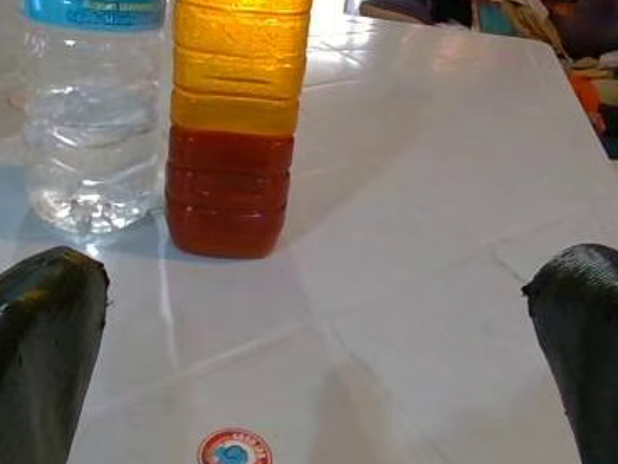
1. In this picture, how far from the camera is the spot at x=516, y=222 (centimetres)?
38.6 centimetres
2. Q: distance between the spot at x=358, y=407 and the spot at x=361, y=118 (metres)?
0.290 metres
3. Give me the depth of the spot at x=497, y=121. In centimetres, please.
52.7 centimetres
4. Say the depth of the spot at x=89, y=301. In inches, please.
3.7 inches
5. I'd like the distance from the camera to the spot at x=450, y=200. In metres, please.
0.396 metres
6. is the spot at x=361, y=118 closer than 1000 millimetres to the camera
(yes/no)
Yes
